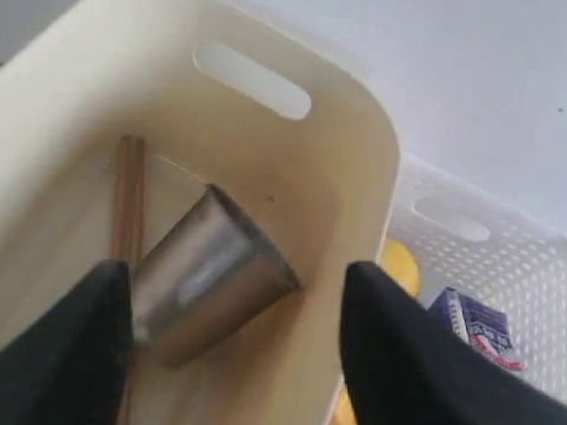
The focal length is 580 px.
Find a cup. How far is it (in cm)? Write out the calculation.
Pixel: (207, 272)
Endpoints: (163, 238), (231, 334)
Span in the image = √((231 - 163)² + (334 - 238)²) = 118 px
Physical span ≈ 6.3 cm
Depth = focal length × physical span / span in the image = 580 × 6.3 / 118 = 31.0 cm
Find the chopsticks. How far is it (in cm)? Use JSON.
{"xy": [128, 201], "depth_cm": 39.0}
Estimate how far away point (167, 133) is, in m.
0.41
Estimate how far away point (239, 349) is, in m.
0.35
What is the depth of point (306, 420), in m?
0.22
